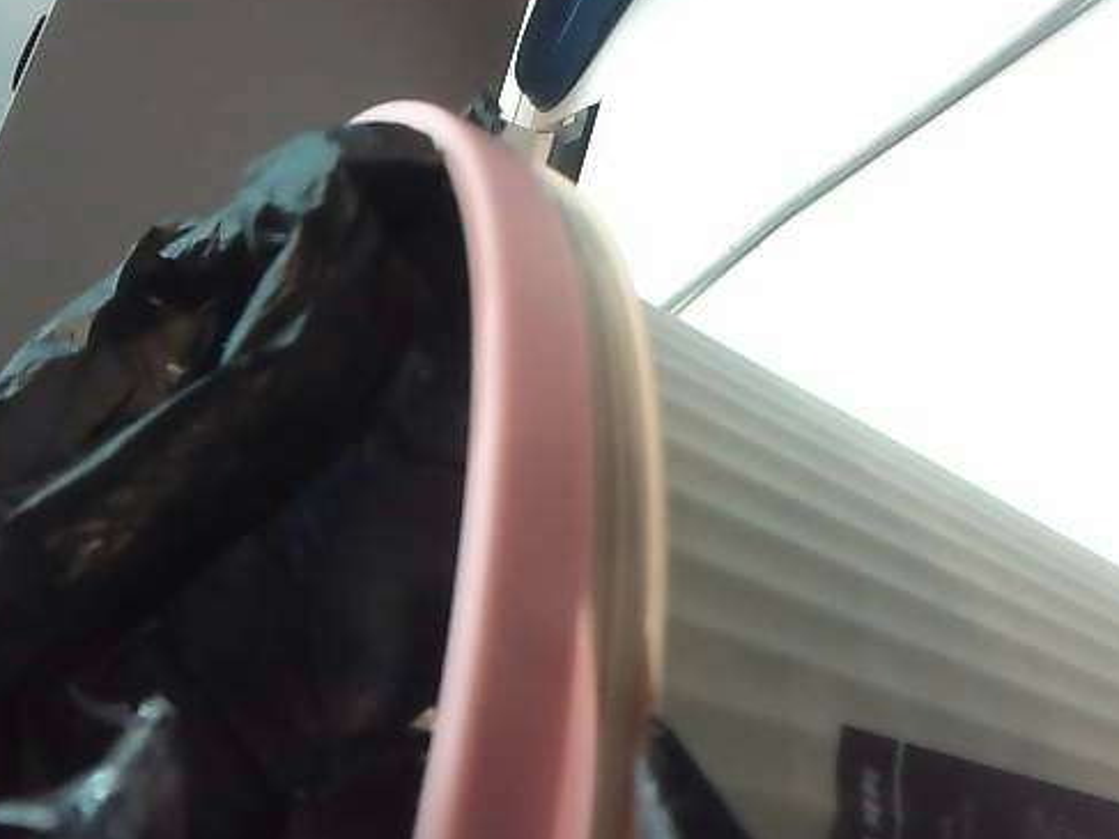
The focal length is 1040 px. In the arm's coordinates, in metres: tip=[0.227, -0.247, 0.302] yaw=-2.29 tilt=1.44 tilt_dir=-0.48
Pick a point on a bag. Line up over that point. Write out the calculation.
Bag: pixel (168, 449)
Where the gripper would land: (601, 805)
Offset right in the image ≈ -0.020 m
Offset up in the image ≈ 0.038 m
Image right, in the arm's axes = (cos(yaw), sin(yaw)) = (cos(-2.29), sin(-2.29)) = (-0.659, -0.752)
Image up, in the arm's axes = (-sin(yaw), cos(yaw)) = (0.752, -0.659)
Move = offset right × image right + offset up × image up = -0.020 × (-0.659, -0.752) + 0.038 × (0.752, -0.659) = (0.042, -0.010) m
Goal = tip + move = (0.227, -0.247) + (0.042, -0.010) = (0.269, -0.257) m
Distance to move = √(0.042² + (-0.010)²) = 0.043 m
Lined up to begin with (within 0.02 m)? 0.043 ≥ 0.02, so no
